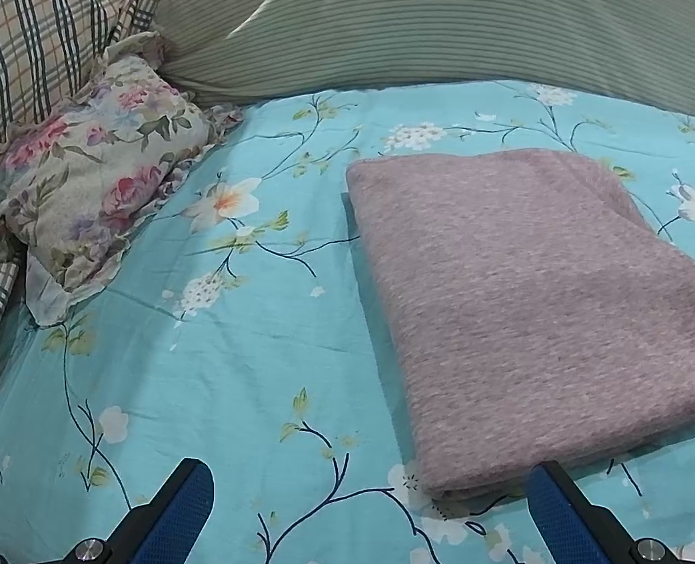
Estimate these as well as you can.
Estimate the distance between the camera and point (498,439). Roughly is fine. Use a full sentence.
In camera coordinates, point (498,439) has a depth of 17 centimeters.
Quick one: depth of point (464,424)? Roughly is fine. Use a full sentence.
The camera's distance to point (464,424) comes out to 18 centimeters.
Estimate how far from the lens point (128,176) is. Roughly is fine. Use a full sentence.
In this image, the depth of point (128,176) is roughly 45 centimeters.
